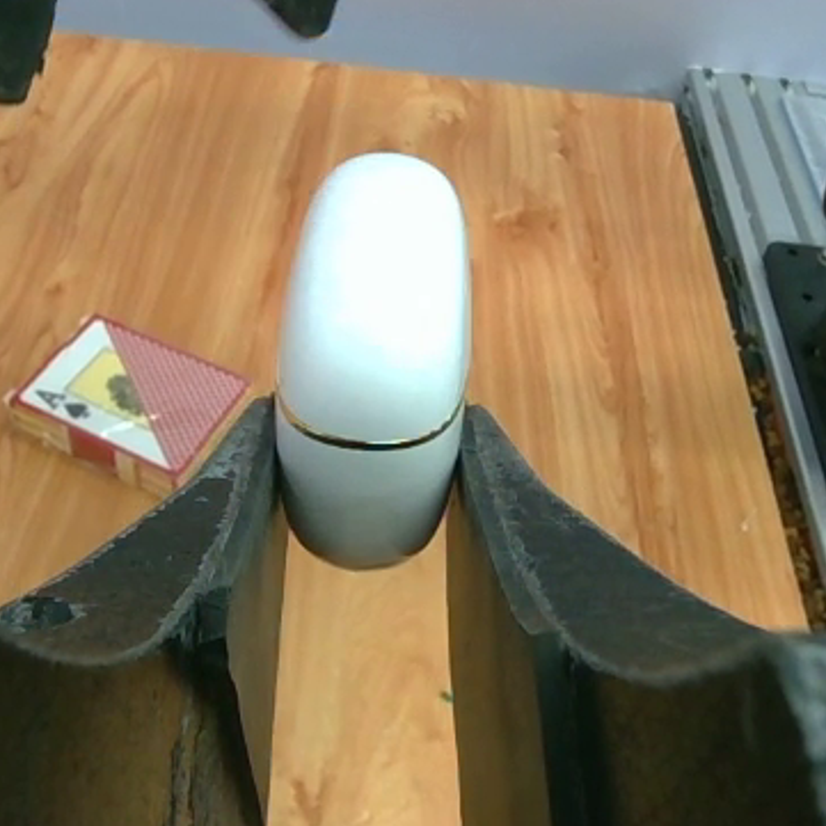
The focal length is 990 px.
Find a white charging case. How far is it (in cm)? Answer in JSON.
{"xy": [374, 321], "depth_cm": 10.7}
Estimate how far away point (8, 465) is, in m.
0.443
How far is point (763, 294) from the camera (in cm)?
57.1
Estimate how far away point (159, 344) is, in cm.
47.6
